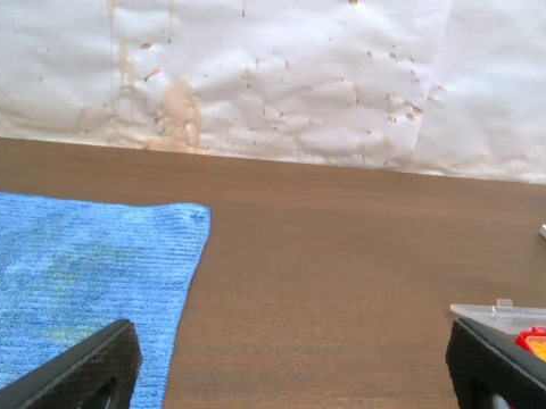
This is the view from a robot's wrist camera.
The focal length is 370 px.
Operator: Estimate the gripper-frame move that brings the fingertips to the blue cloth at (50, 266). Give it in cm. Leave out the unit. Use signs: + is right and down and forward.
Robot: (-22.9, 12.7, 19.3)
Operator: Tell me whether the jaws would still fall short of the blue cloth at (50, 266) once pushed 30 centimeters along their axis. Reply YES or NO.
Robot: NO
